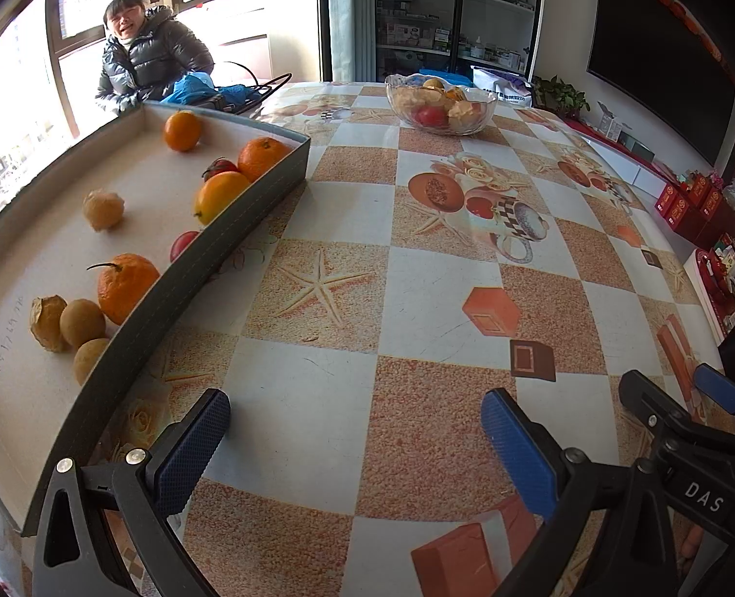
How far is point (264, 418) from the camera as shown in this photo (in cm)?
10.7

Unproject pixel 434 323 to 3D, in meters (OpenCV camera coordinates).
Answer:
(0.031, 0.012, 0.137)

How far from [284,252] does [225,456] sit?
111 mm

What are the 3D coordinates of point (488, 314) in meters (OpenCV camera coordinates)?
(0.061, 0.008, 0.141)

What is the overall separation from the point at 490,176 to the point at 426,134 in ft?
0.31

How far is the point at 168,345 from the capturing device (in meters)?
0.12

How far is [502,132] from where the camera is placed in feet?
1.00

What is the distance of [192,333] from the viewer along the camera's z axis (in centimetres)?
12.8

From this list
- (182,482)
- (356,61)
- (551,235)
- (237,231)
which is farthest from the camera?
(356,61)

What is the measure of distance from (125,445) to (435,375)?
146mm

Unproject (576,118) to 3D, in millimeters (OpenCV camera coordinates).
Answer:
(1467, -1260, 1404)

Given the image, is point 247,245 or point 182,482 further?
point 247,245

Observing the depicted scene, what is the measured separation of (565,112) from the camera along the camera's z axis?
1376 mm

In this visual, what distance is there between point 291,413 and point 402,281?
8.3 cm

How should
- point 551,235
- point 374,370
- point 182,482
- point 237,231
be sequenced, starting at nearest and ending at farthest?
point 182,482, point 374,370, point 237,231, point 551,235

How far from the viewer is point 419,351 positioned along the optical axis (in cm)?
12.8

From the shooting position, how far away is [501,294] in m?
0.15

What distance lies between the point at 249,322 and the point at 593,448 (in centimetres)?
17.7

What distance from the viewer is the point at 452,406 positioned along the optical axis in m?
0.11

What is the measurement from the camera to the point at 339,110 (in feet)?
1.04

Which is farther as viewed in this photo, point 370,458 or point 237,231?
point 237,231

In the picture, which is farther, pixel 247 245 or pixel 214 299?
pixel 247 245

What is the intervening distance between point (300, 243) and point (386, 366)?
0.09 meters
